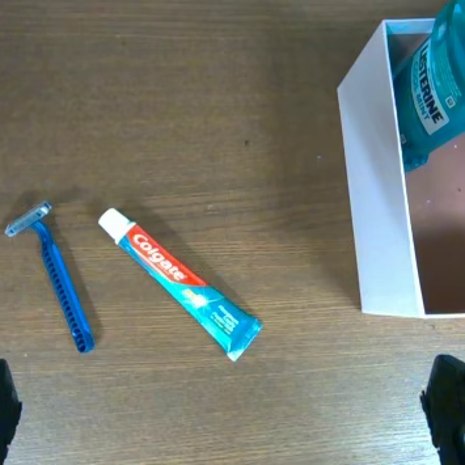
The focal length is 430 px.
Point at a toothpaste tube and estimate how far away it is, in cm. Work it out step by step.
Position in the image: (228, 322)
Opposite edges: (113, 208), (248, 343)
Size in pixels = sqrt((248 - 113)**2 + (343 - 208)**2) = 191 px
Physical size ~ 14.2 cm
Distance from the camera = focal length * physical size / size in pixels = 430 * 14.2 / 191 = 32.0 cm
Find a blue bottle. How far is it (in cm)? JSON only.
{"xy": [461, 79], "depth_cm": 23.5}
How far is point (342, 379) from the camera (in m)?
0.323
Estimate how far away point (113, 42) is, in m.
0.359
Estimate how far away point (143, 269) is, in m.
0.329
